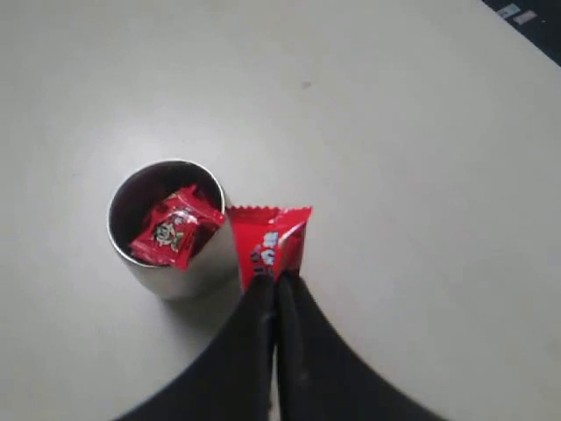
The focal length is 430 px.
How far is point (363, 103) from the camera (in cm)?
36.6
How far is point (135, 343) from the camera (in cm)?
28.4
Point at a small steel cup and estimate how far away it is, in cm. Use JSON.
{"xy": [152, 183], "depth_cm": 26.4}
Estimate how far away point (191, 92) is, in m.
0.386
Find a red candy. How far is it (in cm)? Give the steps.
Location: (269, 234)
Edge pixels: (269, 208), (269, 274)
Size in the image = 274 - 208 = 66 px
True size ≈ 1.9 cm
Depth = focal length * true size / size in the image = 430 * 1.9 / 66 = 12.4 cm
